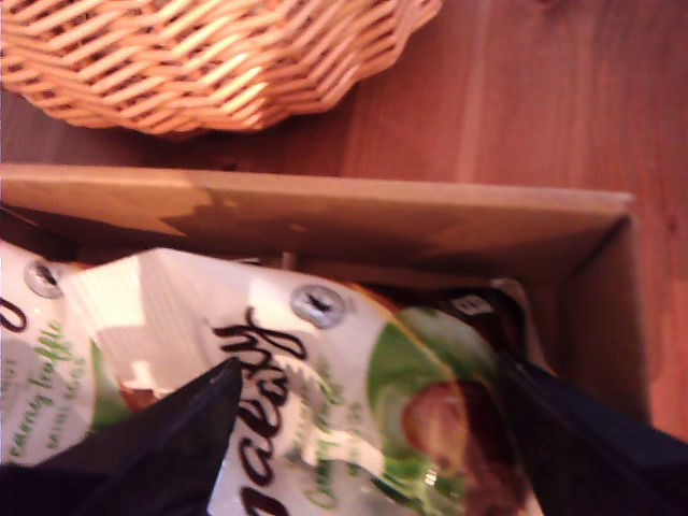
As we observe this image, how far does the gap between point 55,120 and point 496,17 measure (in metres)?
0.211

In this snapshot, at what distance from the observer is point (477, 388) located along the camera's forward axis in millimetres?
126

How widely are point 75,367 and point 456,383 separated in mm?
111

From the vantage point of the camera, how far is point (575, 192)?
11.5 centimetres

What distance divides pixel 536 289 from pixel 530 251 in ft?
0.115

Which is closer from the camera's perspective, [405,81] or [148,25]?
[148,25]

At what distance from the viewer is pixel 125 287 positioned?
0.135 meters

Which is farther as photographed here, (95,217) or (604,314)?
(95,217)

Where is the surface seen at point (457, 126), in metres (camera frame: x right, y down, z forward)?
(0.043, -0.056, 0.199)

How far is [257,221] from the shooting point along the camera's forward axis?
156mm

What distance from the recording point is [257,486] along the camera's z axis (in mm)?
127

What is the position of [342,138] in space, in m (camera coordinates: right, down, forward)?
(-0.004, -0.054, 0.208)

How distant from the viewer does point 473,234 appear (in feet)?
0.456

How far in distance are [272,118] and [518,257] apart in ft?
0.337

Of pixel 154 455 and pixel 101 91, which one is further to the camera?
pixel 101 91

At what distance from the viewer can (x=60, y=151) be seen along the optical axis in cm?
23.2

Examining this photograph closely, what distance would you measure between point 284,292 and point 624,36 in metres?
0.175

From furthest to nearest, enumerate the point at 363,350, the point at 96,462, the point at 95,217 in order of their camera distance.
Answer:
the point at 95,217 > the point at 363,350 > the point at 96,462

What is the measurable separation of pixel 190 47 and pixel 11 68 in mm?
62

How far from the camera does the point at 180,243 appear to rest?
0.194 meters

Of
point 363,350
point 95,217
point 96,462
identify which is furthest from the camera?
point 95,217

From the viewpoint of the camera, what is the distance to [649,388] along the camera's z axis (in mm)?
101

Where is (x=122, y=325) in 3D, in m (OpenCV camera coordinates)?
(-0.065, 0.017, 0.138)
